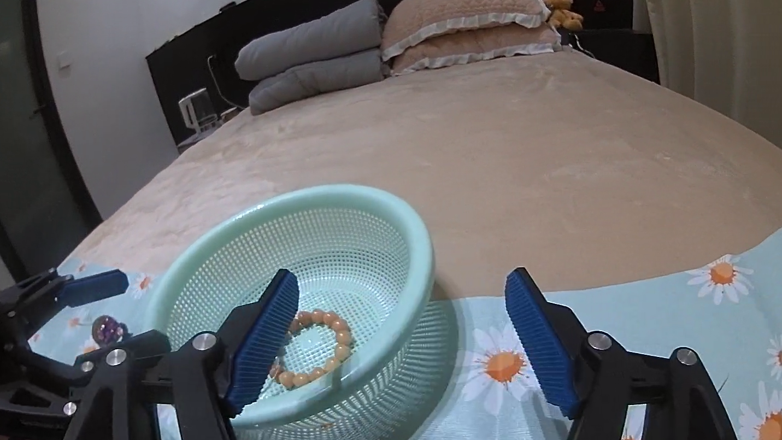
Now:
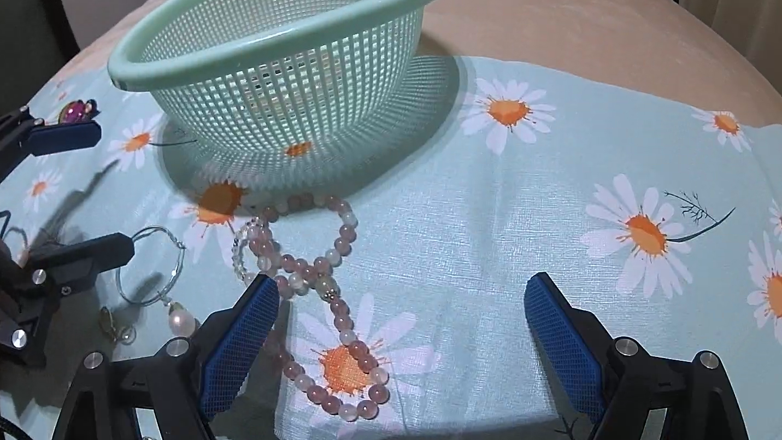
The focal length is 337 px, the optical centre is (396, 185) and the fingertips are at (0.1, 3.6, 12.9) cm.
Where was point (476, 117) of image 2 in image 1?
[475, 379]
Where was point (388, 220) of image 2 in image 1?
out of view
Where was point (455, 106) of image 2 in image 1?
[456, 370]
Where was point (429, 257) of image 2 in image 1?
out of view
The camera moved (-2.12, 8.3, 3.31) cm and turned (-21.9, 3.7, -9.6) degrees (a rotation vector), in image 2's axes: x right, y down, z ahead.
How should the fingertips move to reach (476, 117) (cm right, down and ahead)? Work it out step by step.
Match in image 1: (475, 379)
Lens distortion: too large to triangulate
Depth ≈ 17.1 cm
Right of the camera ≈ 4.2 cm
Down from the camera ≈ -3.6 cm
From the fingertips = (right, down, depth) − fingertips = (4.2, -3.6, 17.1) − (0.1, 3.6, 12.9) = (4.1, -7.2, 4.2) cm
Between the fingers? no
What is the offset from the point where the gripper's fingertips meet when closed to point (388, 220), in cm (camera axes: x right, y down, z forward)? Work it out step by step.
Match in image 1: out of view, so can't triangulate
Depth ≈ 13.8 cm
Right of the camera = (x − centre x) × depth / focal length = (388 − 396) × 13.8 / 337 = -0.3 cm
Down from the camera = (y − centre y) × depth / focal length = (220 − 185) × 13.8 / 337 = 1.4 cm
From the fingertips = (right, down, depth) − fingertips = (-0.3, 1.4, 13.8) − (0.1, 3.6, 12.9) = (-0.4, -2.2, 0.9) cm
Between the fingers? no
